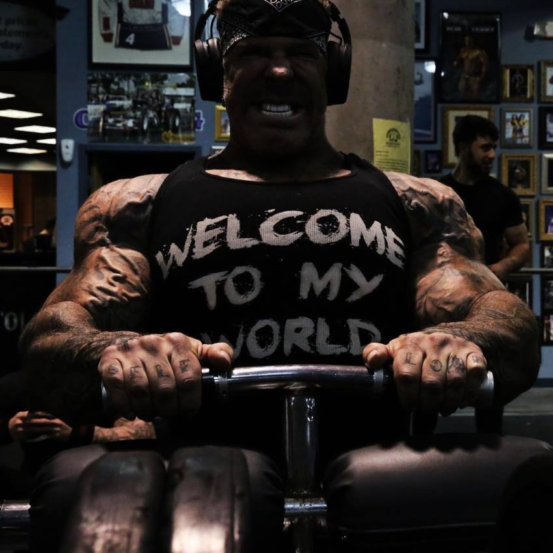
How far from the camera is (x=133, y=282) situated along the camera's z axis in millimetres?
1503

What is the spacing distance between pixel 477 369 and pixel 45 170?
4.14 m

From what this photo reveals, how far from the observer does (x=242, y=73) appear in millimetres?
1572

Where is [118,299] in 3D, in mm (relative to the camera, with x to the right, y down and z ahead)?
(-283, 41, 1482)

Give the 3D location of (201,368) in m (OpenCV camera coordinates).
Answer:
(-0.09, 0.11, 1.00)

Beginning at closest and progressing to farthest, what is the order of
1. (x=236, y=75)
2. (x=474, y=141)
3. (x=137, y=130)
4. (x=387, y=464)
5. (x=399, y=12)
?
1. (x=387, y=464)
2. (x=236, y=75)
3. (x=399, y=12)
4. (x=474, y=141)
5. (x=137, y=130)

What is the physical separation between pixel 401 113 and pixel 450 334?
1.50m

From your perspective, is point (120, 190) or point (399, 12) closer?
point (120, 190)

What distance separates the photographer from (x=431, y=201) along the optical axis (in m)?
1.59

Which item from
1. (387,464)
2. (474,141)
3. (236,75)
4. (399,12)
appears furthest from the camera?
(474,141)

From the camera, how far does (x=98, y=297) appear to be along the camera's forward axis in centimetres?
147

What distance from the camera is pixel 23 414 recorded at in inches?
89.9

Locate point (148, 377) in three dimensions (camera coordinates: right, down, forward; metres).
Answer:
(-0.15, 0.12, 0.99)

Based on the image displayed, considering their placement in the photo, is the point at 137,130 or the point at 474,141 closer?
the point at 474,141

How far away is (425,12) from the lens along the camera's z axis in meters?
5.11

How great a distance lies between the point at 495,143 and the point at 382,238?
2429 millimetres

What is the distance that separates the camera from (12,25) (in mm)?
4652

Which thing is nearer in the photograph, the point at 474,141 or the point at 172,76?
the point at 474,141

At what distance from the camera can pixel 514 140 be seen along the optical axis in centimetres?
521

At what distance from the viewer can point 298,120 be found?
1.58 meters

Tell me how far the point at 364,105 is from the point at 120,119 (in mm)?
2502

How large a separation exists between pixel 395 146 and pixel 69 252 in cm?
268

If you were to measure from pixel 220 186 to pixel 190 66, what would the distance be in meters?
3.25
